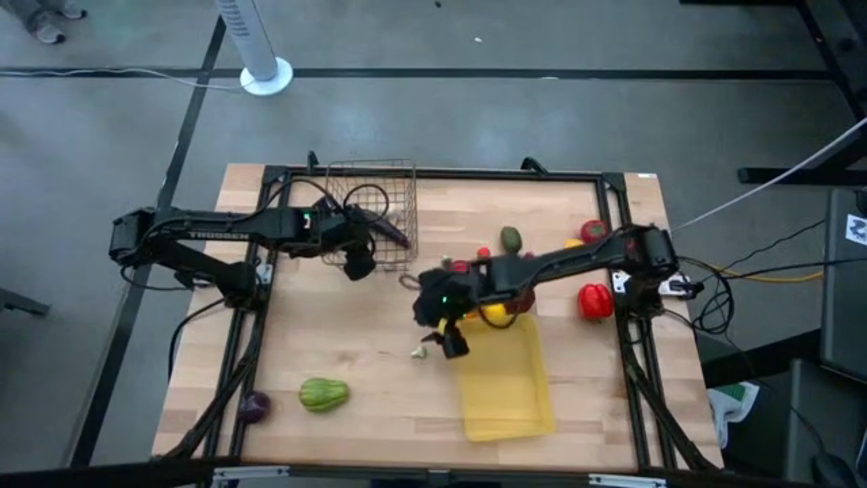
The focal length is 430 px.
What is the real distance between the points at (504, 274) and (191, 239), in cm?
52.1
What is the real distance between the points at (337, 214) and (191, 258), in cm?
28.8
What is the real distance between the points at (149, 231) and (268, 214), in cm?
19.9
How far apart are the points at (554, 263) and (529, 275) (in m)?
0.046
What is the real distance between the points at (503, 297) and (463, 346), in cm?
15.5
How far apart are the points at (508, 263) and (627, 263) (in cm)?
18.7
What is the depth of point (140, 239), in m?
0.703
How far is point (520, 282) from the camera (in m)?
0.719
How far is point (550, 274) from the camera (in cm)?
70.6
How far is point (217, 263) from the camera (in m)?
0.868
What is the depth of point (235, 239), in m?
0.726
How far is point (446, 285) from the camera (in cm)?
72.4
